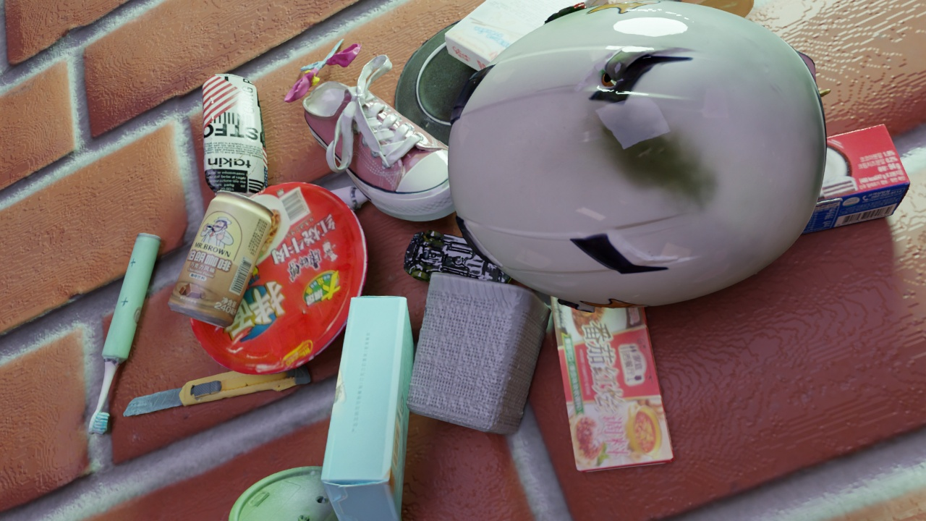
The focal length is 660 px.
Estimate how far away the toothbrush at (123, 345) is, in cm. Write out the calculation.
Edges: (149, 234), (93, 433)
Real size parallel to the image plane ≈ 22.7 cm
Size in pixels = √((149 - 93)² + (433 - 234)²) = 207 px
Depth = focal length · real size / size in pixels = 660 · 22.7 / 207 = 72.4 cm
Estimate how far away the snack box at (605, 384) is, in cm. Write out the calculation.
Edges: (599, 308), (625, 466)
Real size parallel to the image plane ≈ 13.2 cm
Size in pixels = √((625 - 599)² + (466 - 308)²) = 160 px
Depth = focal length · real size / size in pixels = 660 · 13.2 / 160 = 54.5 cm
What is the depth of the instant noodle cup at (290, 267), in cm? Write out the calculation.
Edges: (332, 192), (242, 373)
Real size parallel to the image plane ≈ 19.9 cm
Size in pixels = √((332 - 242)² + (373 - 192)²) = 202 px
Depth = focal length · real size / size in pixels = 660 · 19.9 / 202 = 65.0 cm
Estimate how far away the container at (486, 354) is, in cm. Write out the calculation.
Edges: (492, 282), (464, 427)
Real size parallel to the image plane ≈ 12.3 cm
Size in pixels = √((492 - 464)² + (427 - 282)²) = 148 px
Depth = focal length · real size / size in pixels = 660 · 12.3 / 148 = 54.9 cm
